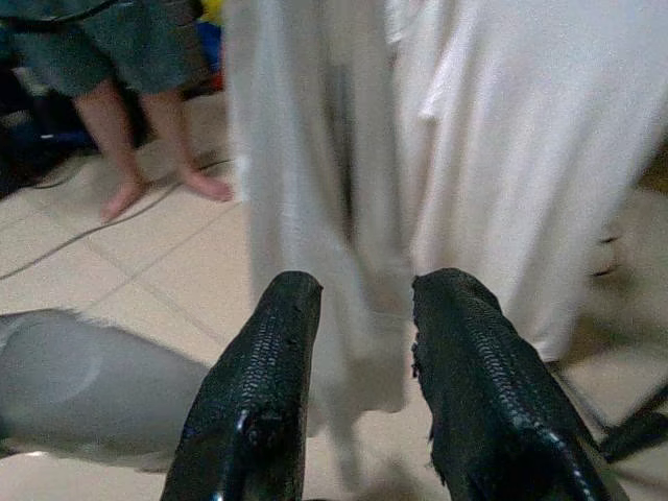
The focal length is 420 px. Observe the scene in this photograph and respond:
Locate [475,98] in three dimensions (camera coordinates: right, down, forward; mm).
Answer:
(237, -249, 707)

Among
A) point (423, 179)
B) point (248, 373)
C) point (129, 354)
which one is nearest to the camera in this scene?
point (248, 373)

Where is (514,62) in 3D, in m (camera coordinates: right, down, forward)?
(0.276, -0.284, 0.644)

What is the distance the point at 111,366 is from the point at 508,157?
68.2cm

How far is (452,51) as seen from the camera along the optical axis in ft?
2.27

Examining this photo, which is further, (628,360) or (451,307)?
(628,360)

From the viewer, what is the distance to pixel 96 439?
0.800 ft

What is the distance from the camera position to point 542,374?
6.4cm

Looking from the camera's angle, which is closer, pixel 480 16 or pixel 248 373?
pixel 248 373

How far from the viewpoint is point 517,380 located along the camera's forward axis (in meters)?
0.06

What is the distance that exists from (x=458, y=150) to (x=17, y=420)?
73.1cm

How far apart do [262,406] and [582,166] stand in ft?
2.44

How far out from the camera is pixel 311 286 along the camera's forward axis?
9.3 cm

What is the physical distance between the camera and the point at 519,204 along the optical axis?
2.476 ft

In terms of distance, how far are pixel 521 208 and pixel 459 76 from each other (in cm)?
25.7

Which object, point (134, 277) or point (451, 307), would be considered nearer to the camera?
point (451, 307)

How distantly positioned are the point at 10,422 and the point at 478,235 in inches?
31.17

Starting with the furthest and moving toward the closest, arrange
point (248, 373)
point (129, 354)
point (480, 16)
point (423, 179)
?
point (423, 179), point (480, 16), point (129, 354), point (248, 373)

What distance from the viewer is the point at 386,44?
16.8 cm

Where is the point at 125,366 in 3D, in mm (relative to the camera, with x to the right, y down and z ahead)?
(-129, 74, 255)

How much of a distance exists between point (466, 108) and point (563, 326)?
49.0 cm

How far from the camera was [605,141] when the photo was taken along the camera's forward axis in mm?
626

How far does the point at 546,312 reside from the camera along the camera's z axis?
852 millimetres
